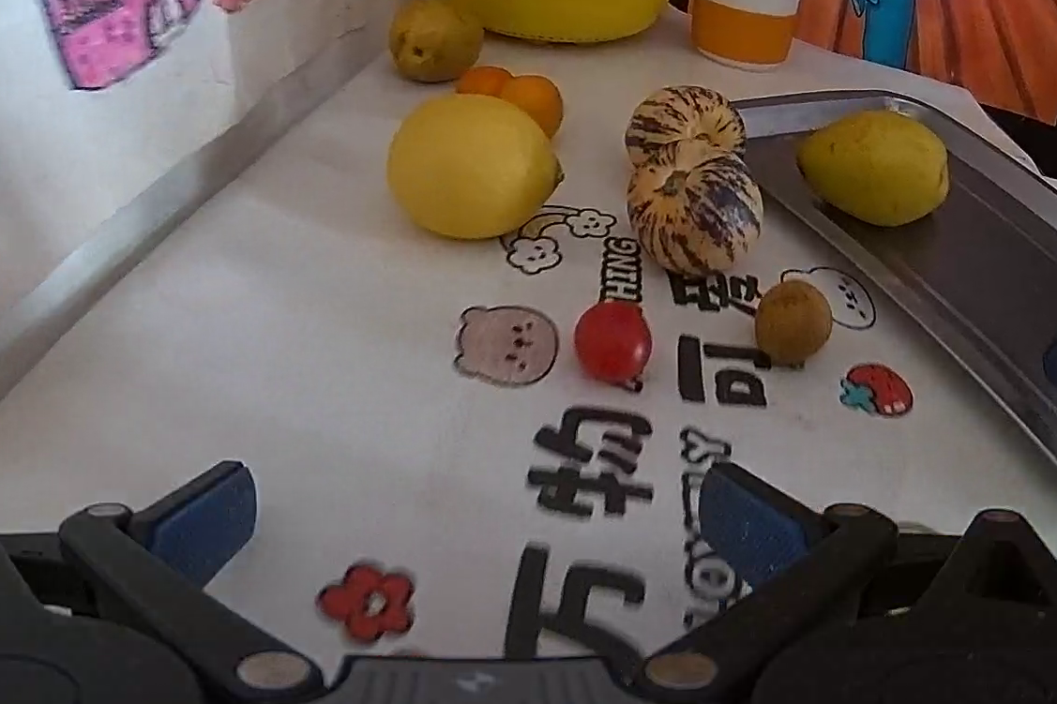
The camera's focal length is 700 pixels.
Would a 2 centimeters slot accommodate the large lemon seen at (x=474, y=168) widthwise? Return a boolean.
False
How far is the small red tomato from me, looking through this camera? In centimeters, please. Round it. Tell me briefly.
20 centimeters or so.
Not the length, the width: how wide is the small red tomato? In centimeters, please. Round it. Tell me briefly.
The small red tomato: about 2 centimeters.
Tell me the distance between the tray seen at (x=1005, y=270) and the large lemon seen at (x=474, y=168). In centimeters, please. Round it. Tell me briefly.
approx 25 centimeters
